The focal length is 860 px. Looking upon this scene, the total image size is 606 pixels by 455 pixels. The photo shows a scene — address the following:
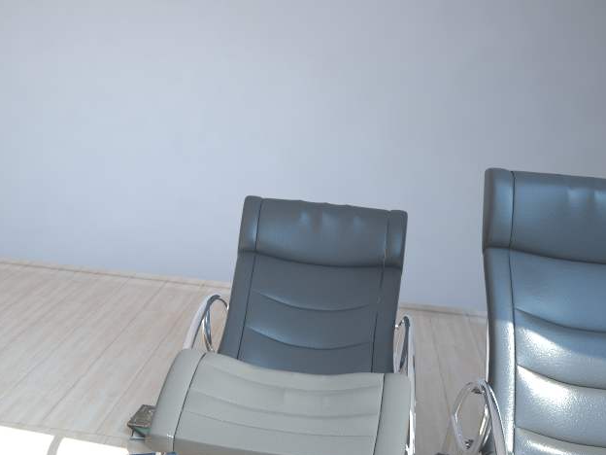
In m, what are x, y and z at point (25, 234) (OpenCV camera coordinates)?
(-1.91, 0.05, 5.83)

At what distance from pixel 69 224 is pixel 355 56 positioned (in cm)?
222

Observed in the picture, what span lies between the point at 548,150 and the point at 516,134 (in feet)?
0.71

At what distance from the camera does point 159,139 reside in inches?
221

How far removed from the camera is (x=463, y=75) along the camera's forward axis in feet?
17.7

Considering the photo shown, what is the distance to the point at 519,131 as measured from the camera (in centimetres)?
543

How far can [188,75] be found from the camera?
5.52 m

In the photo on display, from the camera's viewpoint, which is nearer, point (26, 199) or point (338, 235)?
point (338, 235)

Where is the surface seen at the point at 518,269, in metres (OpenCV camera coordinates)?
(0.76, 0.15, 3.11)

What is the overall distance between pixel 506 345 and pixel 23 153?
3877 millimetres

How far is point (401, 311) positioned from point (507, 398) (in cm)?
275

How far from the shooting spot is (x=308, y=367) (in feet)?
11.1

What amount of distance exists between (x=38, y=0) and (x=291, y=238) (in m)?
2.84

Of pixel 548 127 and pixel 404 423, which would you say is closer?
pixel 404 423

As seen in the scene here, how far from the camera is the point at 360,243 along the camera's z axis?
3.77 metres

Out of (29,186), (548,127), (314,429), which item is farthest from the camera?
(29,186)

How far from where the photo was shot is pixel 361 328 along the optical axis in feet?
11.4

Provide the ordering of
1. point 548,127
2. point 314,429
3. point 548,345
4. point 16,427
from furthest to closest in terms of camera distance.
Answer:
point 548,127 > point 16,427 > point 548,345 > point 314,429

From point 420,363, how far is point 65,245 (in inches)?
102

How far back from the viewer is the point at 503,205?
3112 mm

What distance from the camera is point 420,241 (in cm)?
562

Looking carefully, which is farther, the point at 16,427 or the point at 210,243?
the point at 210,243

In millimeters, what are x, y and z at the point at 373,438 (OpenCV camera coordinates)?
(174, 525, 2179)
